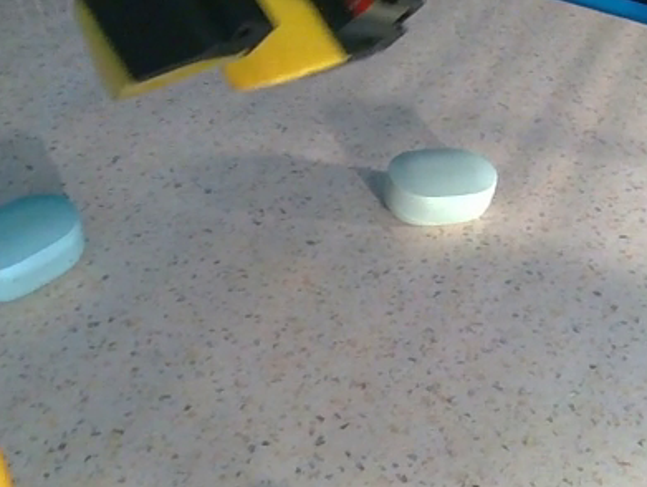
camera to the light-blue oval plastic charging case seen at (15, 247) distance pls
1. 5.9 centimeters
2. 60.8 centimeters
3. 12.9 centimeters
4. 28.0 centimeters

4

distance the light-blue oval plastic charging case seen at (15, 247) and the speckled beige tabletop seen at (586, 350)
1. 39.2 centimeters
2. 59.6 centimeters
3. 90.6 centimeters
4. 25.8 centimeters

4

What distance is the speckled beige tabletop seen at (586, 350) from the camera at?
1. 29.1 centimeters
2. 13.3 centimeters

1

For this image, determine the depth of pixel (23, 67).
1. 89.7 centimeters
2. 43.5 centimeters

2

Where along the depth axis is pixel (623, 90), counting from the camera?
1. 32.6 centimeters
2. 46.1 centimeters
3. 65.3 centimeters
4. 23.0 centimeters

2

